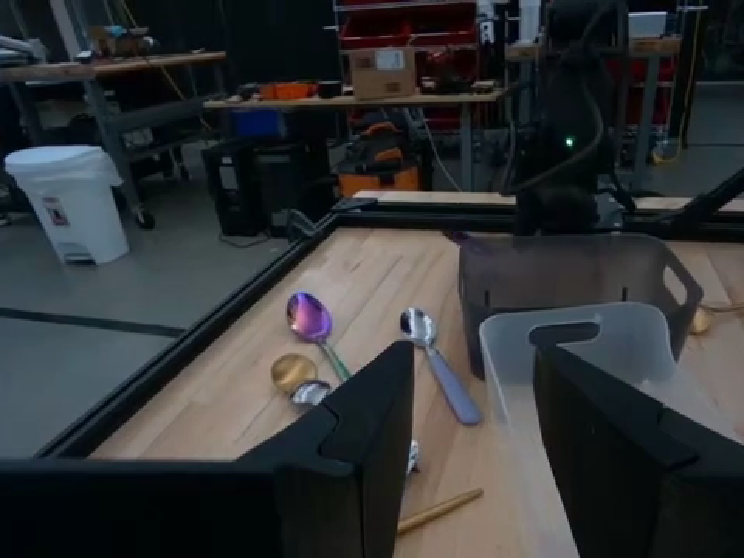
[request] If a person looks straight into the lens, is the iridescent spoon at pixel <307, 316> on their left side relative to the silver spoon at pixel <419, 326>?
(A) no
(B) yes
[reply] (A) no
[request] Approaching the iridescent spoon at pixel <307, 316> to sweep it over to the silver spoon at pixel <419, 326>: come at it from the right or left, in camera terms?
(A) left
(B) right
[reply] (A) left
